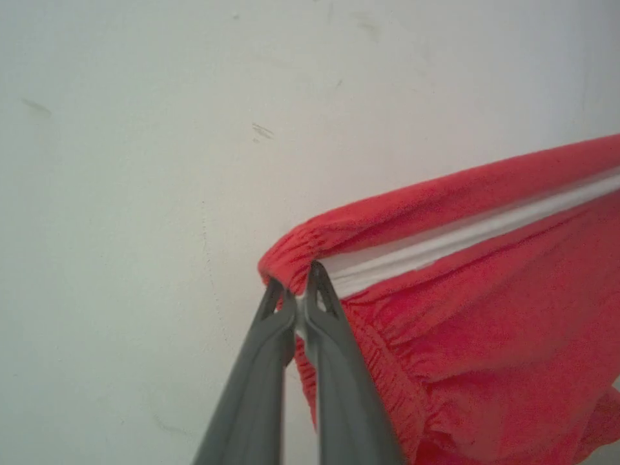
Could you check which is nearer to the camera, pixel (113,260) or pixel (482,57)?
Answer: It looks like pixel (113,260) is nearer.
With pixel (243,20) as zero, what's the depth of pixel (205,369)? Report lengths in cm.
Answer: Pixel (205,369) is farther by 3.5cm.
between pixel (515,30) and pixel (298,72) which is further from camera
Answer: I'd go with pixel (515,30).
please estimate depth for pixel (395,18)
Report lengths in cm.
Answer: 23.4cm, roughly.
